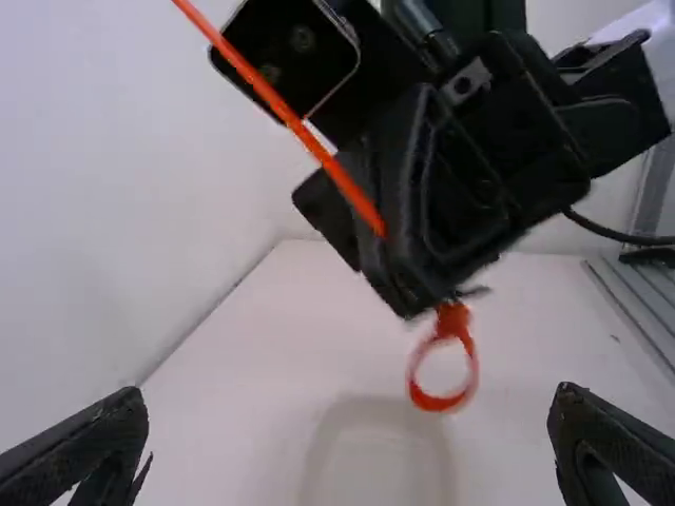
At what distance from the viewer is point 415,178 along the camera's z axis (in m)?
0.110

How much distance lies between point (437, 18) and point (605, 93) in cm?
9.6

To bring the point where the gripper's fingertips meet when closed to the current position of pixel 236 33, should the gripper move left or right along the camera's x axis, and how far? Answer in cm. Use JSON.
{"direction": "left", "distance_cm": 3.8}

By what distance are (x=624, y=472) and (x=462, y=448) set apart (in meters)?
0.404

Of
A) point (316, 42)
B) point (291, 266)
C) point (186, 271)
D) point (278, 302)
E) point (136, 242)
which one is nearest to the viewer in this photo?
point (316, 42)

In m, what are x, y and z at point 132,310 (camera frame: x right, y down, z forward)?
(-0.281, 0.070, 0.537)

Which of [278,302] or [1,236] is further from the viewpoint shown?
[278,302]

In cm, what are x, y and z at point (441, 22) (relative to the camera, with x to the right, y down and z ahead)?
(4.6, -11.4, 19.9)

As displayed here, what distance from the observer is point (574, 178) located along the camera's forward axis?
0.462 feet

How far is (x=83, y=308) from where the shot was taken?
1.508 ft

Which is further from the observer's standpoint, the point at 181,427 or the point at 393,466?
the point at 181,427

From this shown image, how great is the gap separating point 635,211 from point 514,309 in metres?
0.351

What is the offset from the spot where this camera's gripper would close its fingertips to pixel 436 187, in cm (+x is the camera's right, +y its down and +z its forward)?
(2.9, -5.8, 4.2)

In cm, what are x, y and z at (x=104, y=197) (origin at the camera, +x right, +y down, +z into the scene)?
(-28.5, -7.0, 48.2)

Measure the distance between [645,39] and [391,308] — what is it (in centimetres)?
21.9

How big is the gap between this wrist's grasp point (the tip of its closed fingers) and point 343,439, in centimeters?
38.1

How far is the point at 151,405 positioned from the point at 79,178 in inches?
10.98

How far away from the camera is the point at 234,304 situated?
0.734m

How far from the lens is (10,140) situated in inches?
14.66

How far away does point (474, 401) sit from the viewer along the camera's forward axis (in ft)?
1.628

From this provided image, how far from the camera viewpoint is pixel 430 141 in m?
0.121

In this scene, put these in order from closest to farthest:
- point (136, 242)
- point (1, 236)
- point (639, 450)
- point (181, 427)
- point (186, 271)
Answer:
1. point (639, 450)
2. point (1, 236)
3. point (181, 427)
4. point (136, 242)
5. point (186, 271)

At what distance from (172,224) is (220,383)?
9.72 inches

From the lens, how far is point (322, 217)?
0.550 feet

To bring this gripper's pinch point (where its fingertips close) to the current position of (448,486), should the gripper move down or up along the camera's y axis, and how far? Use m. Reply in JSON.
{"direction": "down", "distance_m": 0.183}

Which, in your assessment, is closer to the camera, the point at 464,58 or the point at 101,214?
the point at 464,58

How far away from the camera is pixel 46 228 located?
16.19 inches
